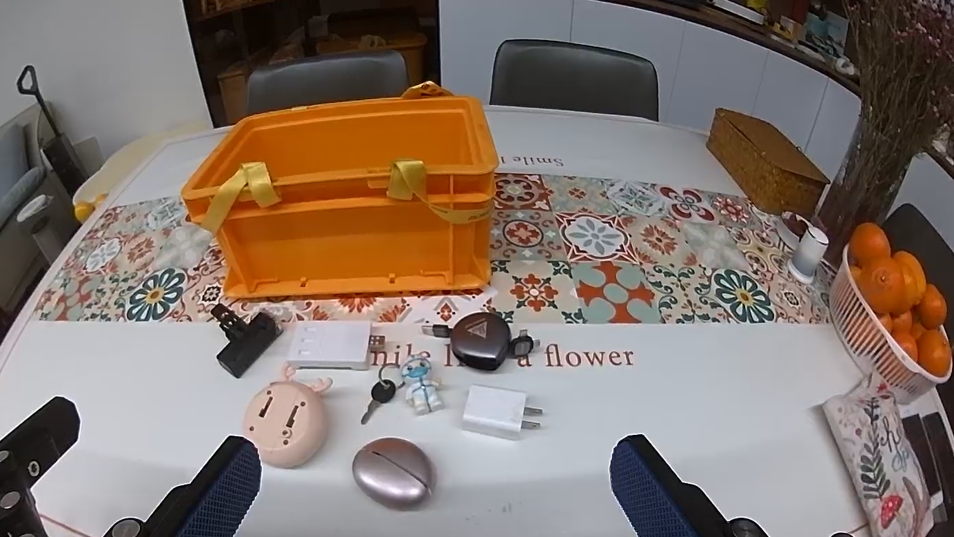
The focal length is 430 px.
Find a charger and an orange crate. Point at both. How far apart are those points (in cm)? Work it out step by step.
Charger: at (495, 411), depth ≈ 32.3 cm
Orange crate: at (334, 233), depth ≈ 38.8 cm
Gap in the image plane ≈ 20.7 cm
Depth gap = 38.8 - 32.3 = 6.5 cm
Distance = √(gap in the image plane² + depth gap²) = √(20.7² + 6.5²) = 21.7 cm
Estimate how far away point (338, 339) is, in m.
0.383
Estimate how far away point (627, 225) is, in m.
0.516
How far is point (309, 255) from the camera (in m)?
0.409
